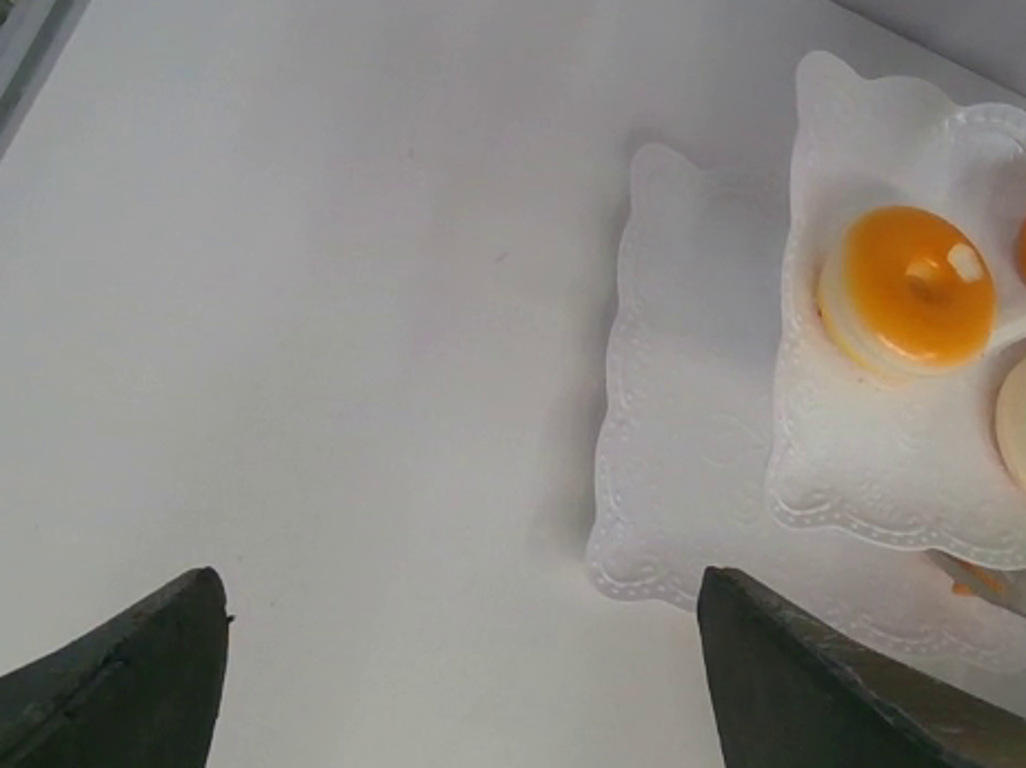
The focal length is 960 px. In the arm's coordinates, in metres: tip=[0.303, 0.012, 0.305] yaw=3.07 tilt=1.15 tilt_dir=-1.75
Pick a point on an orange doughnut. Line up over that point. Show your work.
Orange doughnut: at (902, 289)
Spot straight below the gripper: (321, 682)
Error right in the picture ≈ 0.195 m
Error up in the picture ≈ 0.134 m
Picture right, in the arm's axes = (cos(yaw), sin(yaw)) = (cos(3.07), sin(3.07)) = (-0.997, 0.072)
Picture up, in the arm's axes = (-sin(yaw), cos(yaw)) = (-0.072, -0.997)
Move = error right × picture right + error up × picture up = 0.195 × (-0.997, 0.072) + 0.134 × (-0.072, -0.997) = (-0.204, -0.120) m
Goal = tip + move = (0.303, 0.012) + (-0.204, -0.120) = (0.099, -0.108) m
Distance to move = √((-0.204)² + (-0.120)²) = 0.237 m
Lined up before moving (within 0.02 m)? 0.237 ≥ 0.02, so no
